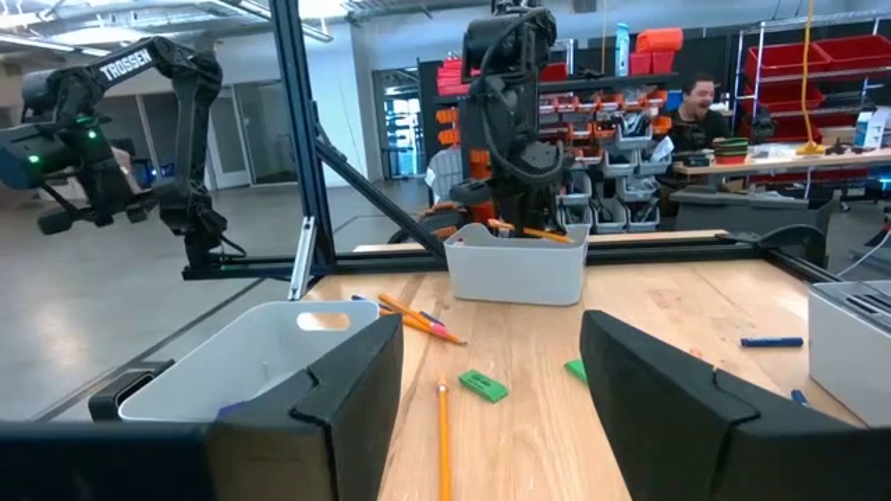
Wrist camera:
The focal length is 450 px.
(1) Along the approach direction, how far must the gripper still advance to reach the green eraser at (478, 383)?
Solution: 0.261 meters
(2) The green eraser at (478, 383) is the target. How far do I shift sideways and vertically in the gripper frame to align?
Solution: right 0.017 meters and down 0.212 meters
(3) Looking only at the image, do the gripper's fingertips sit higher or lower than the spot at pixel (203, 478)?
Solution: higher
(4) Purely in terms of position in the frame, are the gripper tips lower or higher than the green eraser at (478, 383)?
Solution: higher
